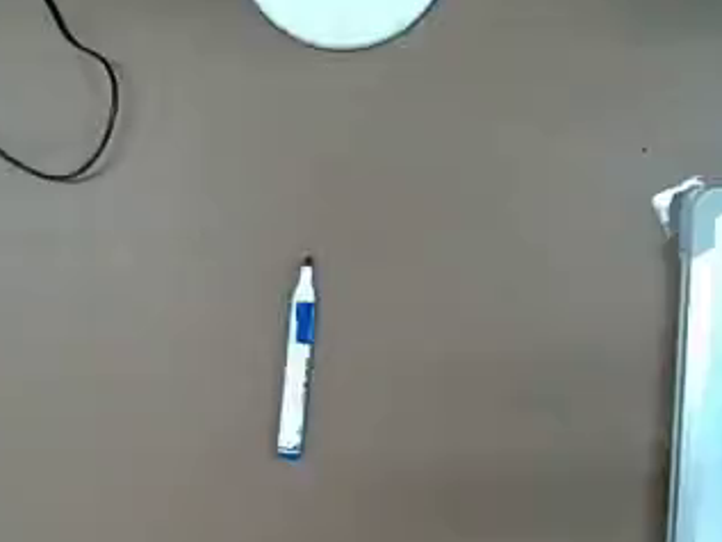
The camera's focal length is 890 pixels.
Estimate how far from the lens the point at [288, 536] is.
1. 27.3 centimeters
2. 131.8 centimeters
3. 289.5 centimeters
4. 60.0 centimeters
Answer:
4
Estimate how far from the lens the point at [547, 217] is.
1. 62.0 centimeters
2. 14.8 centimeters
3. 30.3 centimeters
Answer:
1
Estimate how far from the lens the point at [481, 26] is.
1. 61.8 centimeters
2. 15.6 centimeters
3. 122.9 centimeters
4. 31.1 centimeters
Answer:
1
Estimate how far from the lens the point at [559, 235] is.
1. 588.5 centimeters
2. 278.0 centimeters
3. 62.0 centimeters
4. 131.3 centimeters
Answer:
3
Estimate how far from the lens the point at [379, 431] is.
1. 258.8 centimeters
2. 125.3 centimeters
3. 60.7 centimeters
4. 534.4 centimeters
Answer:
3
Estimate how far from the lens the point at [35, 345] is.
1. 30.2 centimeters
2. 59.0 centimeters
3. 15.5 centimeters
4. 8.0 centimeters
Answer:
2
